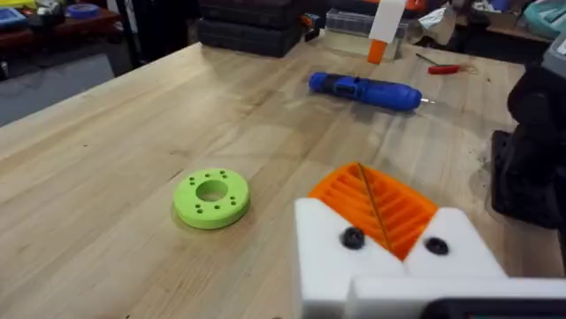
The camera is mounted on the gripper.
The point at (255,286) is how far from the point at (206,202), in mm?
111
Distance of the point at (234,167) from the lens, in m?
0.449
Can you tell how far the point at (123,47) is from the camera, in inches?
106.8
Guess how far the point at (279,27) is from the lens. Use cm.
75.0
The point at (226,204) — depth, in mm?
366
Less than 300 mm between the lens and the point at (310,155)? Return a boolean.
False
